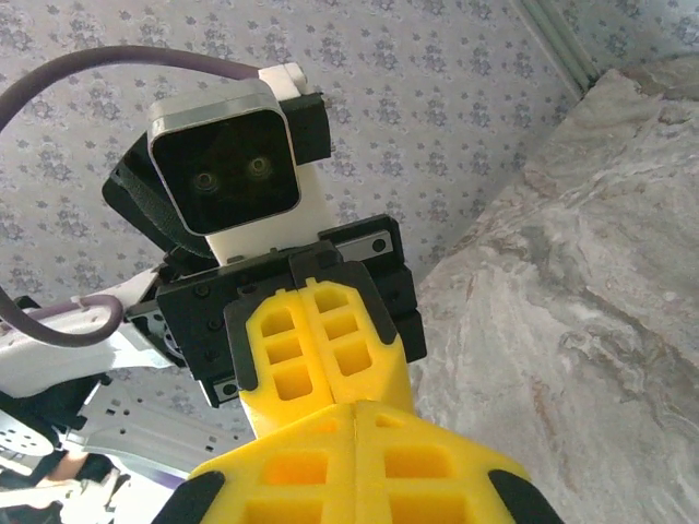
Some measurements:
(1) If I'm looking through this camera, how far away is the spot at 42,127? In millimeters, please.
Solution: 549
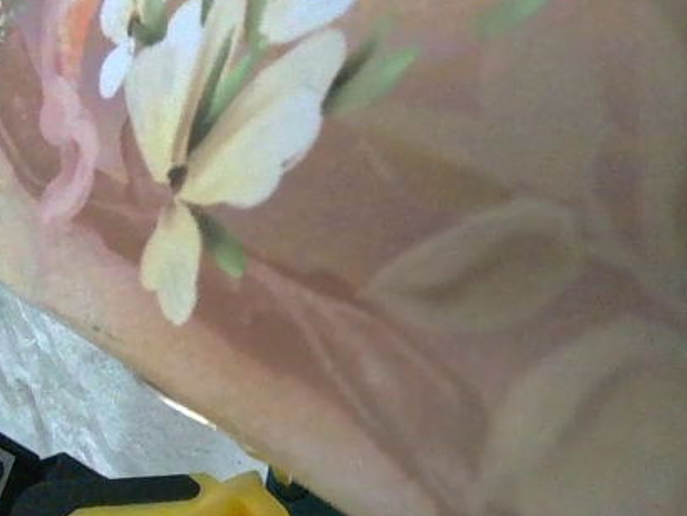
(2) If I'm looking through this camera, how far away is the spot at 119,436? In millimeters, please.
Solution: 341
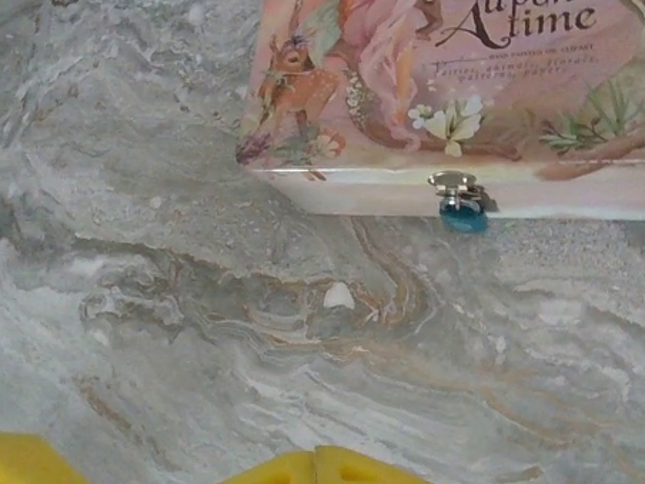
(3) If I'm looking through this camera, how far away is the spot at 374,344? In millimeters, please.
Solution: 347
